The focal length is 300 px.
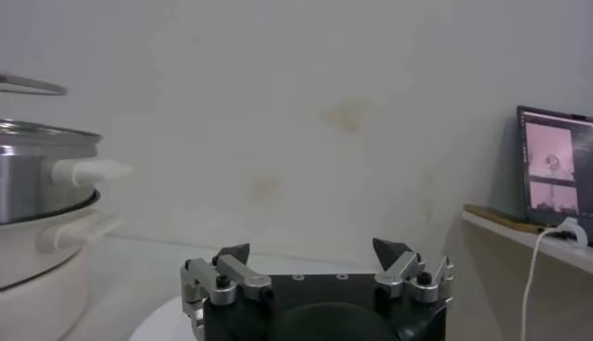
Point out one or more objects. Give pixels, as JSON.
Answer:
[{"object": "screen", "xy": [555, 170]}]

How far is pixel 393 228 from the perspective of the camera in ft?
1.91

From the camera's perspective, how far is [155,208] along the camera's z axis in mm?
522

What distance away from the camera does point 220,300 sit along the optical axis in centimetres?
13.5
